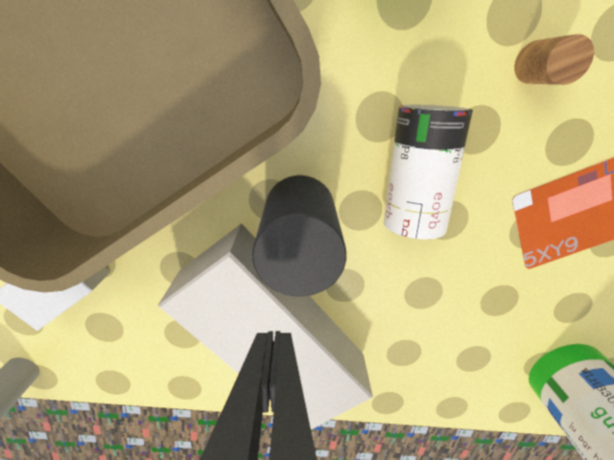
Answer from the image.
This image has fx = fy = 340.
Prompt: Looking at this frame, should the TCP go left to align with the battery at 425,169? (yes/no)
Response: no

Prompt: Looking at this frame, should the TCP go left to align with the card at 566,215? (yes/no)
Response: no

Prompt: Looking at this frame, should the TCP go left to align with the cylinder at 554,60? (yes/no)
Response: no

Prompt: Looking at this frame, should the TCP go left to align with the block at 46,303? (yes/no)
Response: yes

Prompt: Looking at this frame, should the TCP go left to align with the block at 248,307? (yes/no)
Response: yes

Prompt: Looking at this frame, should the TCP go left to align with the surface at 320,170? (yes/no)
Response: no

